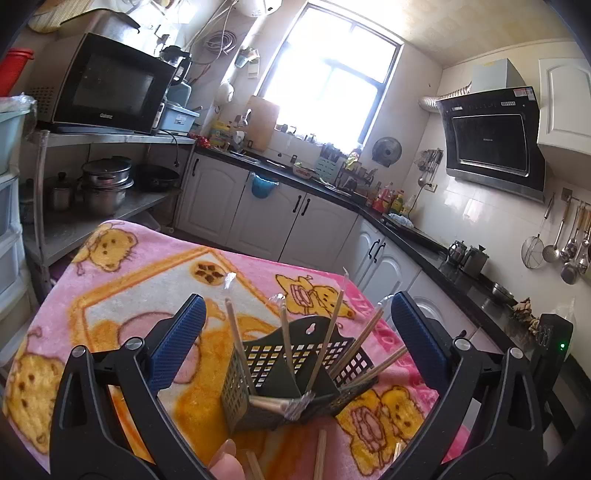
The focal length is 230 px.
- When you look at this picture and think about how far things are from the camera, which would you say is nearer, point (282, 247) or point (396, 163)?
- Should be point (282, 247).
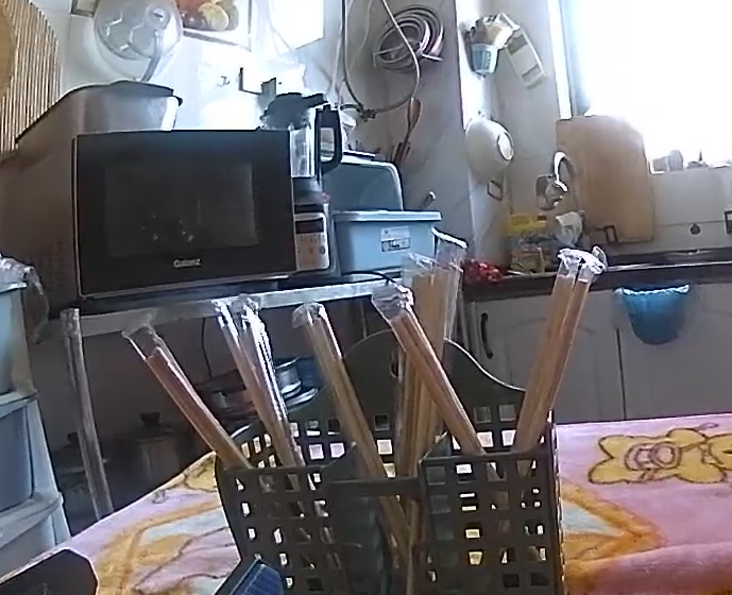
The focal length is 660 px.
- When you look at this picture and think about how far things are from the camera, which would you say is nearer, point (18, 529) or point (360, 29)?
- Should be point (18, 529).
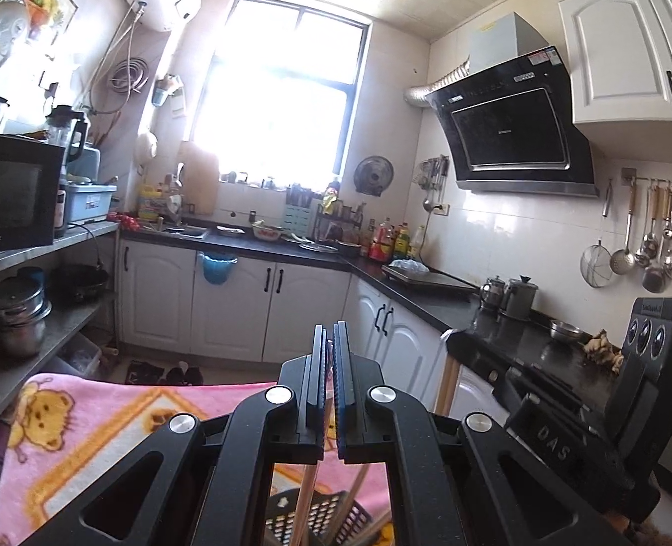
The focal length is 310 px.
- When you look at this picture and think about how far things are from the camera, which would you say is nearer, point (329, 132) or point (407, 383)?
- Should be point (407, 383).
